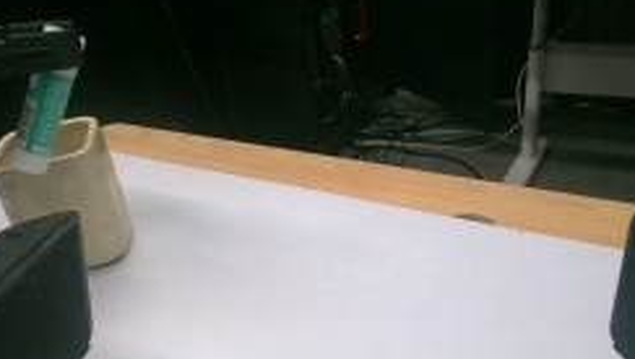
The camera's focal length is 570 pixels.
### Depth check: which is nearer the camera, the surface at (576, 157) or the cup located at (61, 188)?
I'd say the cup located at (61, 188).

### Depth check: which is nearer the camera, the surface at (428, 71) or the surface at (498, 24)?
I'd say the surface at (498, 24).

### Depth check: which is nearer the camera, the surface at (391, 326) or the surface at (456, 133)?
I'd say the surface at (391, 326).

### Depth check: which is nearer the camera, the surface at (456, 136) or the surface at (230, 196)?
I'd say the surface at (230, 196).

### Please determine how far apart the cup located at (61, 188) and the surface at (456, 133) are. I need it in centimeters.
Straight line: 179 cm.

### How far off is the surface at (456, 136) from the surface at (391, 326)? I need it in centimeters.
Close to 175 cm.

